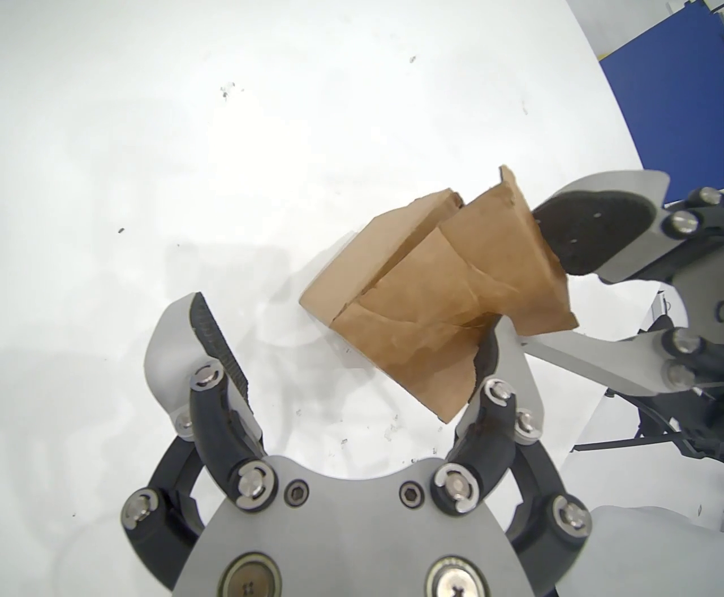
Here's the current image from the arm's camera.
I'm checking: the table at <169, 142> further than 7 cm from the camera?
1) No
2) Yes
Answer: 2
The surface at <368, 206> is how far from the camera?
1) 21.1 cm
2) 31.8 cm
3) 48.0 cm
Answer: 1
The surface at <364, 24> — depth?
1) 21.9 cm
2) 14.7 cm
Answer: 1
